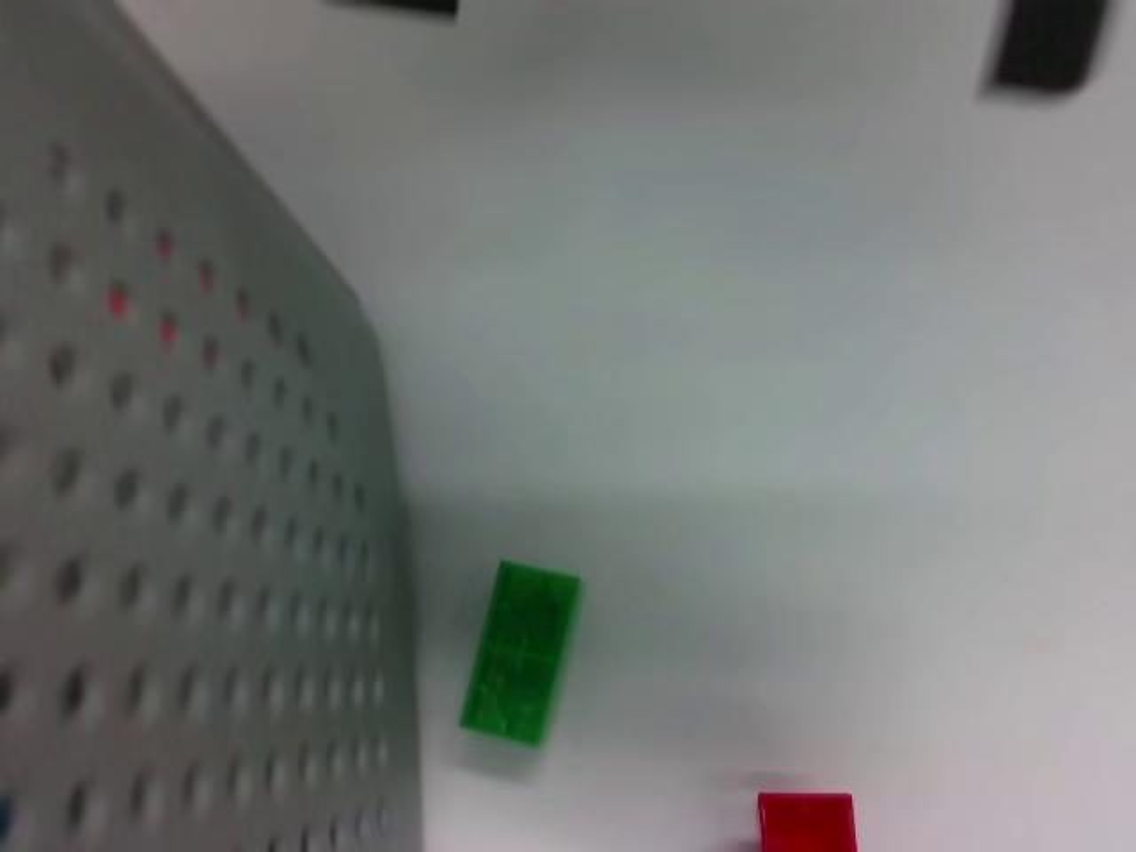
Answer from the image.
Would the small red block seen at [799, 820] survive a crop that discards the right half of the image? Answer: no
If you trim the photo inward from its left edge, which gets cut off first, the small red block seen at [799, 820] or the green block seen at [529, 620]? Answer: the green block
